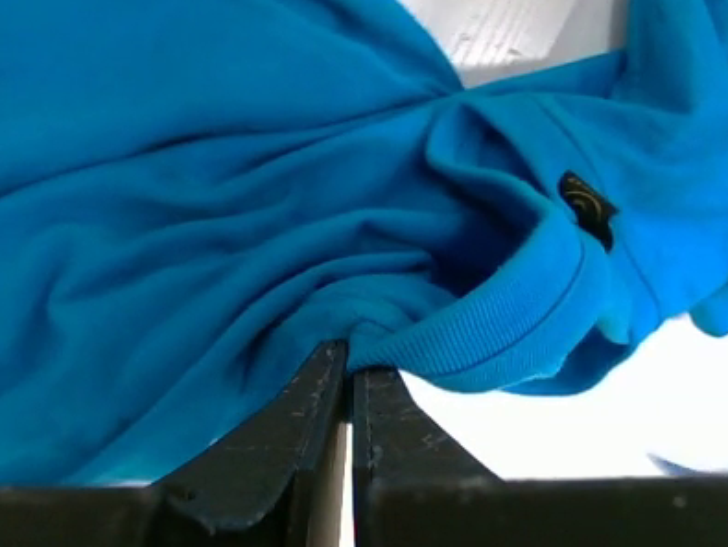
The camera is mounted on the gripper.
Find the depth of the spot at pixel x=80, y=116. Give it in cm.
It's roughly 19.0 cm from the lens.
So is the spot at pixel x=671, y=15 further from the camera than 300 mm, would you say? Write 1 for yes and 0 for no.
0
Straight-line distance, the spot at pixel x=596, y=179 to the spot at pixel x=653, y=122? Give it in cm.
Just about 2.8 cm.
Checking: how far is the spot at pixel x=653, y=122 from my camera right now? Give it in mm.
Looks like 217 mm.
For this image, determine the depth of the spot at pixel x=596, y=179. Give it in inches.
8.3 in from the camera.
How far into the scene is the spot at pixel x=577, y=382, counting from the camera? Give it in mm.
Depth: 238 mm.
